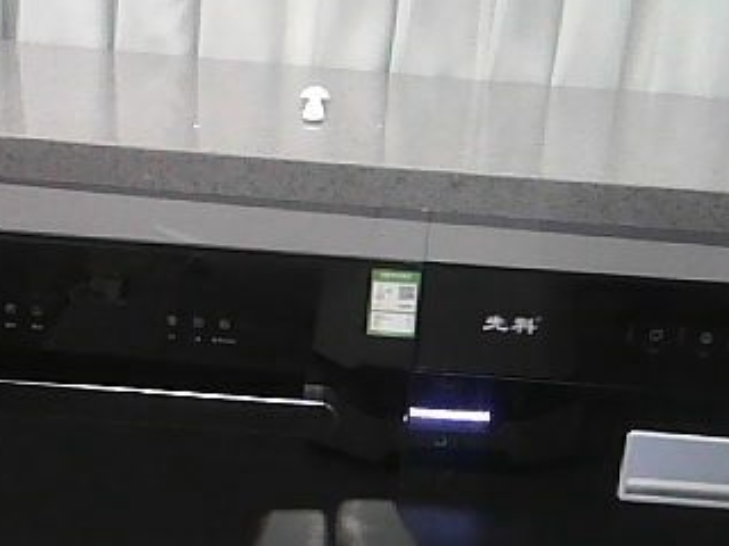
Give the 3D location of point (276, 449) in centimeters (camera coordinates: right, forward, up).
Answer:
(-8.5, 108.9, -17.1)

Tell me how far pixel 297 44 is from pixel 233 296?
0.66m

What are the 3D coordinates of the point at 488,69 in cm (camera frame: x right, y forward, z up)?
(17.3, 160.9, 28.6)

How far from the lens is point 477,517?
1.12m

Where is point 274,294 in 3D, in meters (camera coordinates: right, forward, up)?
(-0.083, 1.044, -0.020)

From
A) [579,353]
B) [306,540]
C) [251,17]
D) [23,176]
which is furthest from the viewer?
[251,17]

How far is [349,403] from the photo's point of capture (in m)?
1.08

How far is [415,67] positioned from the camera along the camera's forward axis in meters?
1.60

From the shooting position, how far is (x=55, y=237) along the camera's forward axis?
1.02 metres

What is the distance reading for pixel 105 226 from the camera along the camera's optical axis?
101.8 centimetres

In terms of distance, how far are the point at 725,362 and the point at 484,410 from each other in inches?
8.95

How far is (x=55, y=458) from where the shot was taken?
1081 millimetres

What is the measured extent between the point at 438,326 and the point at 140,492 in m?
0.33

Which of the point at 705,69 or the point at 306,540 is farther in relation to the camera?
the point at 705,69

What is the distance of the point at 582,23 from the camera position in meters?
1.58

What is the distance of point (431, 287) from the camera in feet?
3.43

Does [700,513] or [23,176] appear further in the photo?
[700,513]

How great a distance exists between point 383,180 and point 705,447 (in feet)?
1.34

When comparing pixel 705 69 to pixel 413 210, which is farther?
pixel 705 69

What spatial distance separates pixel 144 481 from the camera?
1.09 metres

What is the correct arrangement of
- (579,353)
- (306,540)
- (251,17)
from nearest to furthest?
1. (306,540)
2. (579,353)
3. (251,17)

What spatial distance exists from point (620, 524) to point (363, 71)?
2.460 ft

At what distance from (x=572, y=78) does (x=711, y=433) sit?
66.7cm
